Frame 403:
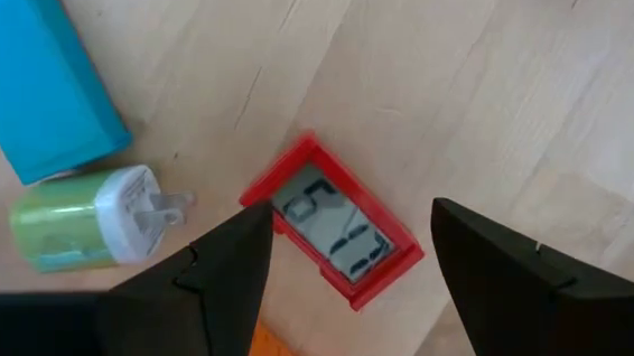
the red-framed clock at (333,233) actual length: 64 millimetres
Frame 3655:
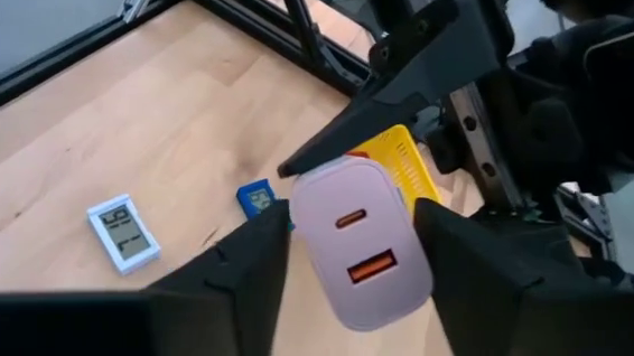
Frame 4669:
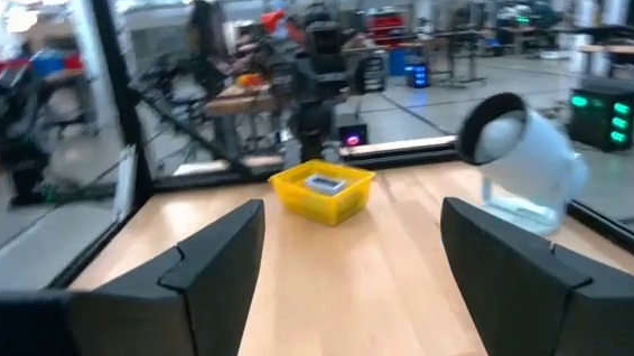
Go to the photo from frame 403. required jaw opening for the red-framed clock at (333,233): 34 millimetres
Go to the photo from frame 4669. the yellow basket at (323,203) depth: 567 millimetres
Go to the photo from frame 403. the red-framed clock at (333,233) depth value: 138 millimetres
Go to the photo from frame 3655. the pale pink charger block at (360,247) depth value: 95 millimetres
